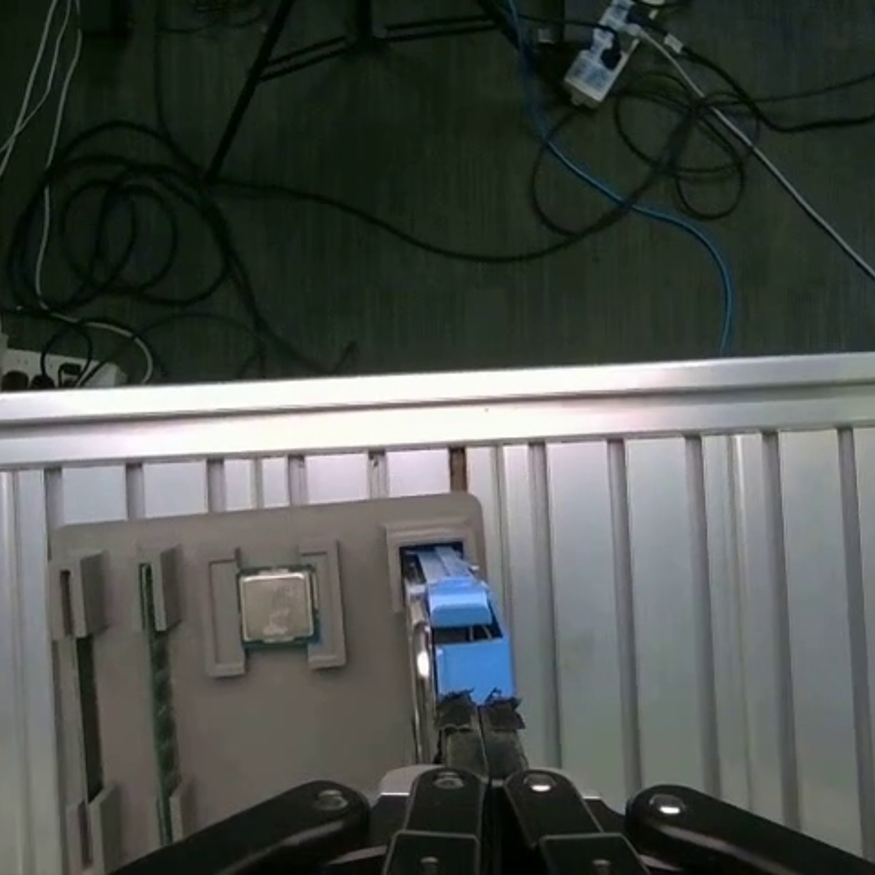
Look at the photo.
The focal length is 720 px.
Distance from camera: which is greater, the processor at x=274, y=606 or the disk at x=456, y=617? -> the processor
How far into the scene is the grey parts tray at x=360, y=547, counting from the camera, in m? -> 0.345 meters
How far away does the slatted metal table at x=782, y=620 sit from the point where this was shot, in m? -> 0.359 meters
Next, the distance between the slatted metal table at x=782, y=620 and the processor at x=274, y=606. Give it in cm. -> 25.1 centimeters
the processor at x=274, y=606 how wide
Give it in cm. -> 3.3 centimeters
